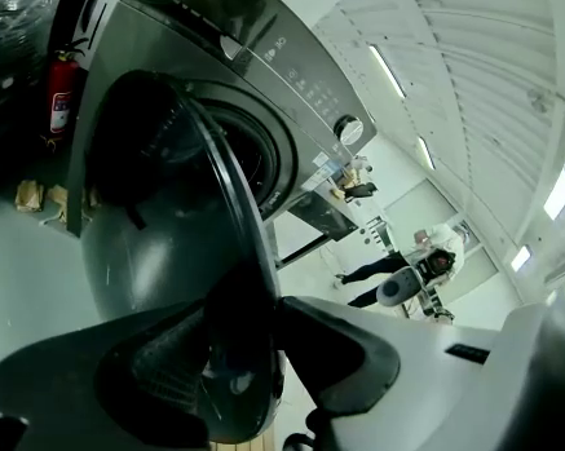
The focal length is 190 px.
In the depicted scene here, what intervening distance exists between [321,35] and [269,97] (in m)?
5.471

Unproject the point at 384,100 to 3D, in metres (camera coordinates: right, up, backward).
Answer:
(2.681, 3.011, -4.176)

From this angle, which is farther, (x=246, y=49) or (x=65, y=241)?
(x=65, y=241)

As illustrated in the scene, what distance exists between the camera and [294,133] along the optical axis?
37.6cm

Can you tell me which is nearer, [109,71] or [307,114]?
[109,71]

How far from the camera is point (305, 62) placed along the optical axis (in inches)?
10.41

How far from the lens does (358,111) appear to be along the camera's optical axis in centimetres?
38.2

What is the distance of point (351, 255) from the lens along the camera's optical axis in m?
3.129

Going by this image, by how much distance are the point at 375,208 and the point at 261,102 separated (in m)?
5.881

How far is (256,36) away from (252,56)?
30 millimetres

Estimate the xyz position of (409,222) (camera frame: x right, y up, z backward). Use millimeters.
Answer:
(3450, 12, -5055)

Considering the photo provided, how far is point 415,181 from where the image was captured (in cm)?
530.9

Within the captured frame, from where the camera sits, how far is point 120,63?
6.71 inches

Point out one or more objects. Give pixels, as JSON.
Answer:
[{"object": "red fire extinguisher", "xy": [60, 97]}]

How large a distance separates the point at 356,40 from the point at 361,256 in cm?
403.9

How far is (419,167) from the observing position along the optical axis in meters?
5.325

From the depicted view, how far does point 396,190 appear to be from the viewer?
216.98 inches

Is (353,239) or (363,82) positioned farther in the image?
(363,82)
